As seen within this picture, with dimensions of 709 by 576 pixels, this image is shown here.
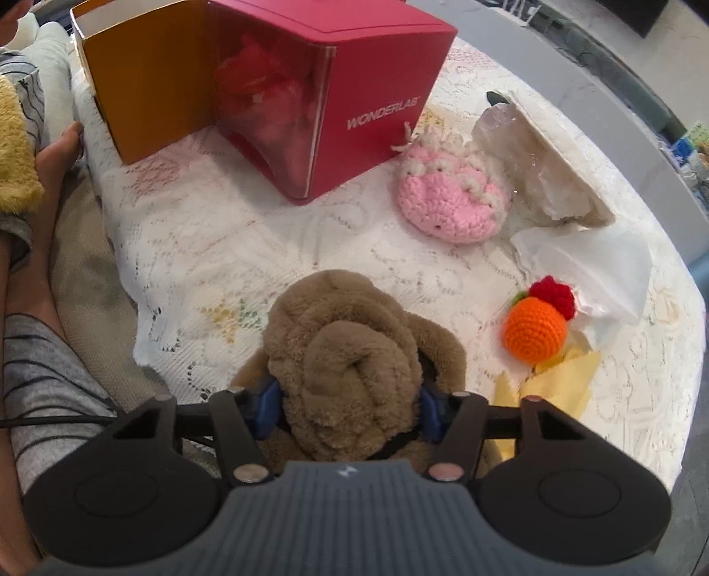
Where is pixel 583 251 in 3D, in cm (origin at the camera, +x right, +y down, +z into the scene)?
(17.1, -3.4, 19.9)

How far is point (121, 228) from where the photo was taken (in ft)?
0.63

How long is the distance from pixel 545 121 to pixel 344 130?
0.14 m

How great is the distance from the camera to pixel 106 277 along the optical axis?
0.715 ft

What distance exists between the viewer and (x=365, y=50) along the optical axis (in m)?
0.13

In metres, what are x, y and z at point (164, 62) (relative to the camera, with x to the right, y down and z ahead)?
(-0.133, -0.169, 0.163)

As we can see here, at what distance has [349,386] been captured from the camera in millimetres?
103

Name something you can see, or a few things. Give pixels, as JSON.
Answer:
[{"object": "white lace tablecloth", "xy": [248, 239]}]

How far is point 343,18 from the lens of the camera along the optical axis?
13.6cm

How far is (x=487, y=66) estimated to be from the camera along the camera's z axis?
39.6 cm

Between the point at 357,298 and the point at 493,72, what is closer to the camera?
the point at 357,298

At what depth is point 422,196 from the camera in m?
0.22

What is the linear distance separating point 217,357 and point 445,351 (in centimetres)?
12.0

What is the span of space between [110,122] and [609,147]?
1722mm

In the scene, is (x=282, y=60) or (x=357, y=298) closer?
(x=357, y=298)

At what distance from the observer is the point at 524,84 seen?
40.2 centimetres

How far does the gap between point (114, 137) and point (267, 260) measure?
6.37 inches
